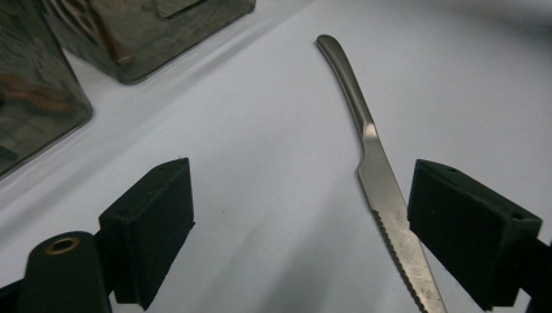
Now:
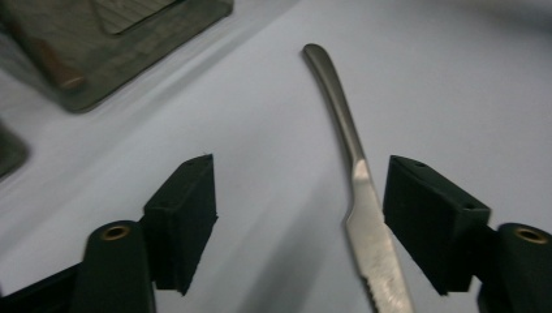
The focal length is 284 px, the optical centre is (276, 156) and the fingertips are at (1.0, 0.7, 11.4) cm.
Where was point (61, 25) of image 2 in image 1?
[127, 8]
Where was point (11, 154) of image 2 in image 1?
[78, 112]
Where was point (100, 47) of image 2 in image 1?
[153, 28]
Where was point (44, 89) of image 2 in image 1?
[105, 63]
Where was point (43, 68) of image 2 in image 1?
[109, 43]
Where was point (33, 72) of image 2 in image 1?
[100, 47]
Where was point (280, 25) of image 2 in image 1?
[296, 20]
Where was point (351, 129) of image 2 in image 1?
[362, 103]
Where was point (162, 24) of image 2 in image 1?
[200, 13]
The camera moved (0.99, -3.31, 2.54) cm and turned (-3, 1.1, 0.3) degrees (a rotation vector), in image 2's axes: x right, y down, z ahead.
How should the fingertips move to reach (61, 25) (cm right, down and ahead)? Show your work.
Match in image 1: (127, 8)
Lens distortion: small
With the camera's turn undone = (127, 8) rotated by (3, -1.1, -0.3) degrees = (115, -12)
Parallax in x = 115 − 61 = 54 px
Pixels from centre = 115 − 276 = -161 px
Depth = (focal length × move right − pixels from centre × move ahead) ÷ parallax = (284 × 0.99 − (-161) × 2.54) ÷ 54 = (281.16 − (-408.94)) ÷ 54 = 690.1 ÷ 54 = 12.8 cm
Right of the camera = (x − centre x) × depth ÷ focal length = (61 − 276) × 12.8 ÷ 284 = -9.7 cm
Down from the camera = (y − centre y) × depth ÷ focal length = (25 − 156) × 12.8 ÷ 284 = -5.9 cm
Offset = (right, down, depth) − fingertips = (-9.7, -5.9, 12.8) − (1.0, 0.7, 11.4) = (-10.7, -6.6, 1.4) cm
Between the fingers? no
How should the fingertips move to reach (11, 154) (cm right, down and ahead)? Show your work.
Match in image 1: (78, 112)
Lens distortion: small
With the camera's turn undone = (78, 112) rotated by (3, -1.1, -0.3) degrees = (68, 97)
Parallax in x = 68 − 11 = 57 px
Pixels from centre = 68 − 276 = -208 px
Depth = (focal length × move right − pixels from centre × move ahead) ÷ parallax = (284 × 0.99 − (-208) × 2.54) ÷ 57 = (281.16 − (-528.32)) ÷ 57 = 809.48 ÷ 57 = 14.2 cm
Right of the camera ≈ -13.4 cm
Down from the camera ≈ -0.1 cm
Offset = (right, down, depth) − fingertips = (-13.4, -0.1, 14.2) − (1.0, 0.7, 11.4) = (-14.4, -0.8, 2.8) cm
Between the fingers? no
